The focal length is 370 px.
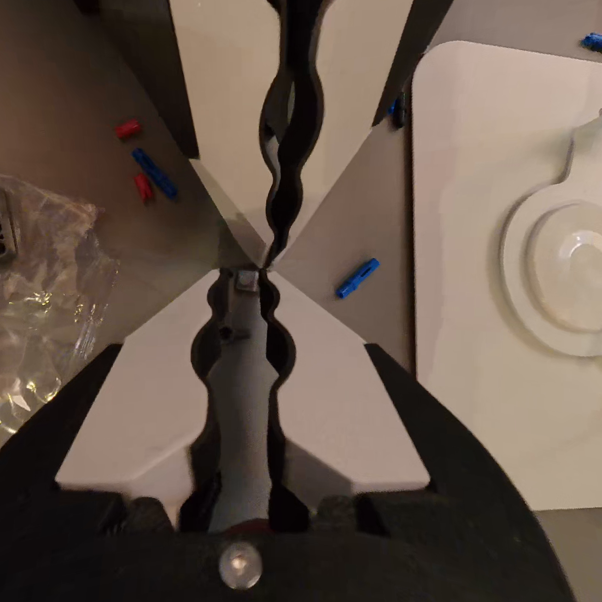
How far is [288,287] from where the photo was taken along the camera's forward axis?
119mm

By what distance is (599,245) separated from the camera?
0.21 meters

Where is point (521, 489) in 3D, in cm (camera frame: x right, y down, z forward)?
(9.9, 8.8, 18.9)

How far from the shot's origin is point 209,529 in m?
0.15

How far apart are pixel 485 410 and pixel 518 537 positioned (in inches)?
5.39

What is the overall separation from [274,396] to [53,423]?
0.147ft

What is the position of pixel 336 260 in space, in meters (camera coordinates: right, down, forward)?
(0.014, -0.019, 0.176)

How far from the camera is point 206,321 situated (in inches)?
3.88

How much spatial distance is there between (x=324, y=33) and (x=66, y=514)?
11.7 cm

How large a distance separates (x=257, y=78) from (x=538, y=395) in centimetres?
18.9

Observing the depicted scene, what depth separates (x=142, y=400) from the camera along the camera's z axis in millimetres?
73

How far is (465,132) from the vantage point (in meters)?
0.20

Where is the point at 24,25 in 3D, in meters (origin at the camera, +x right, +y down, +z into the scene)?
(-0.118, -0.117, 0.142)

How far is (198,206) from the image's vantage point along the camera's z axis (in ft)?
0.52

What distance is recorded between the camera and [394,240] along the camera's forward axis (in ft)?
0.61

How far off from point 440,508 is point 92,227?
0.15 meters

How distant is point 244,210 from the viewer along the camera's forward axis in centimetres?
12.3
